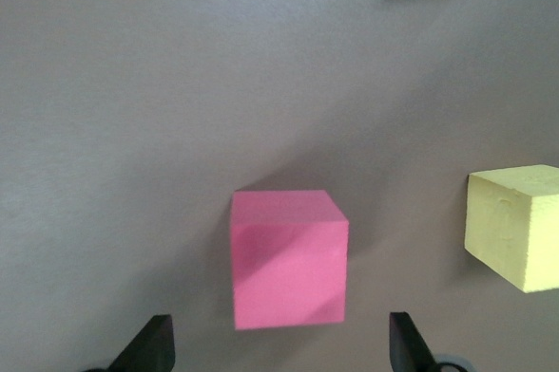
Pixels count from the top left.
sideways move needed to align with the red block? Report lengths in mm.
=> right 3 mm
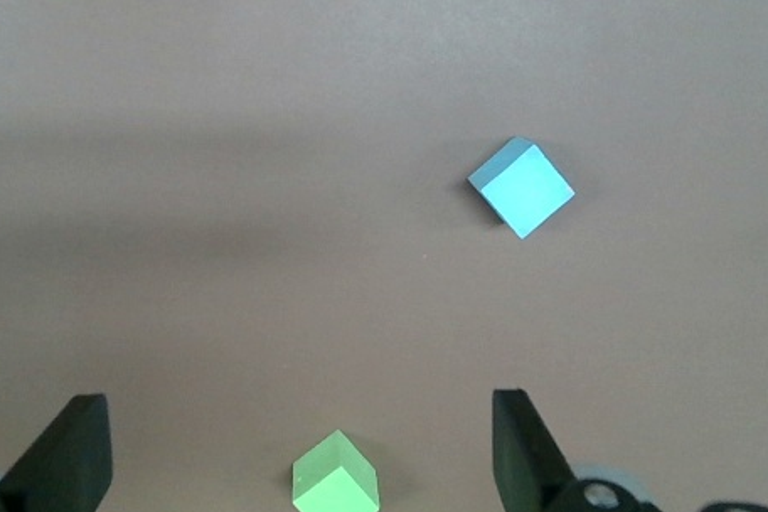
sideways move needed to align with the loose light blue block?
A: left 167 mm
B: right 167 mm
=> B: right 167 mm
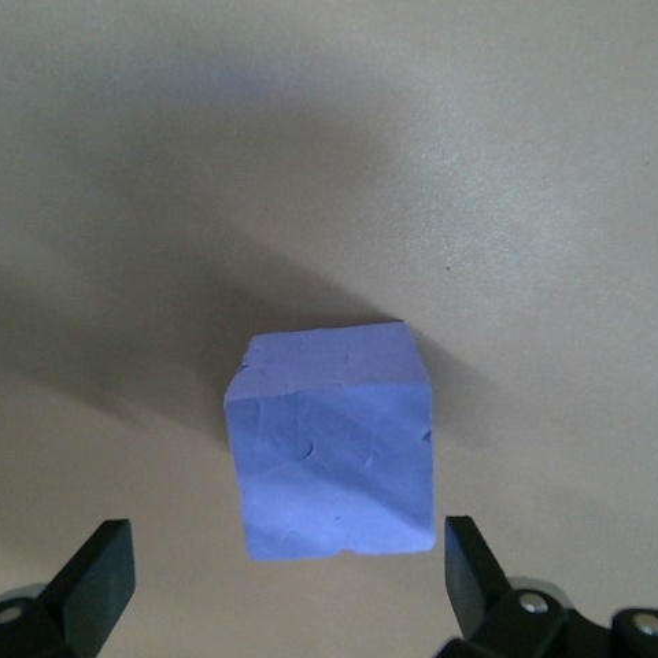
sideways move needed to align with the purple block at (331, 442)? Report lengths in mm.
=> right 12 mm
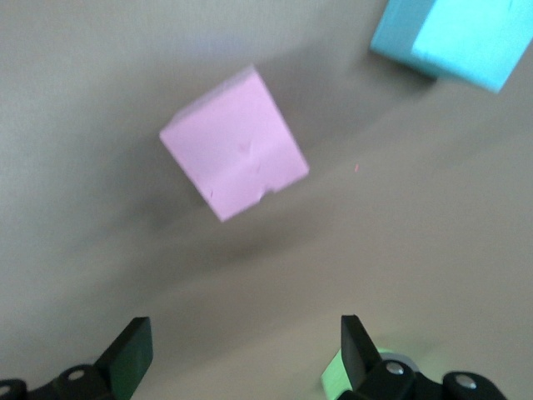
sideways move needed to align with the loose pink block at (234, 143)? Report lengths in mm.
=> left 7 mm
